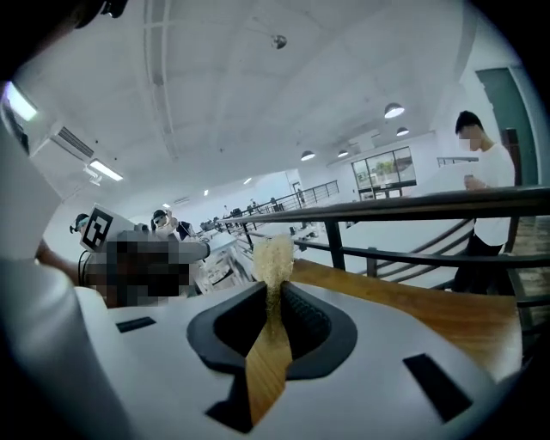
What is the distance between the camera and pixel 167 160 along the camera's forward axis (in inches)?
127.58

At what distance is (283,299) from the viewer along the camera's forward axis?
3.84 inches

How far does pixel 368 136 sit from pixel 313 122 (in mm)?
2606

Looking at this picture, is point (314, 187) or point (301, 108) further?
point (314, 187)

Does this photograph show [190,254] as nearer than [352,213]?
Yes

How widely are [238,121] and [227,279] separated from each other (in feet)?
12.658

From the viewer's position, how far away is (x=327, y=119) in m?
3.529

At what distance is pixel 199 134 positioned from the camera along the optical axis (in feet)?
9.787

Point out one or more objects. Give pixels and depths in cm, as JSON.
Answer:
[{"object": "sponge", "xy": [273, 255], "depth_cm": 10.9}]

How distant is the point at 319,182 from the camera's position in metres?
6.431

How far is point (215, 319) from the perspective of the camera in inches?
2.06

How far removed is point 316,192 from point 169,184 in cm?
654.7

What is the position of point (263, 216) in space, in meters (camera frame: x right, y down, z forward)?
(-0.078, -0.022, 1.201)

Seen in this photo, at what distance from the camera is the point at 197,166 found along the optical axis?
3876 mm

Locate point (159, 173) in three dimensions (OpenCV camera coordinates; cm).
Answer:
(-374.1, -154.2, 338.2)

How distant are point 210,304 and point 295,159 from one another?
6044 millimetres

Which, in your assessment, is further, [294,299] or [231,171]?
[231,171]

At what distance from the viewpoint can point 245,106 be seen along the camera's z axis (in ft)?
8.602
